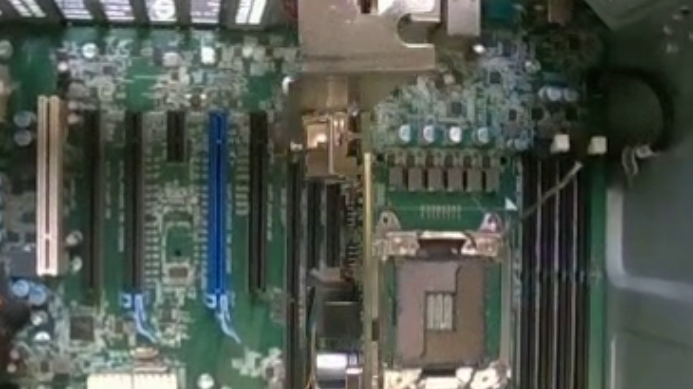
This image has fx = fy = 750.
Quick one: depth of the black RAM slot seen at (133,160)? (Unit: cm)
36.4 cm.
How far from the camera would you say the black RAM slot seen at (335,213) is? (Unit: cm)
38.1 cm.
